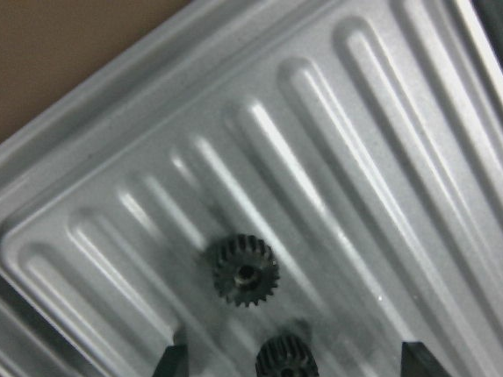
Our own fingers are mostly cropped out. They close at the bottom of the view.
Taken left-right from the claw, the gear @ column 287, row 367 is located 0.3cm left.
The picture puts the gear @ column 287, row 367 at a depth of 14.2cm.
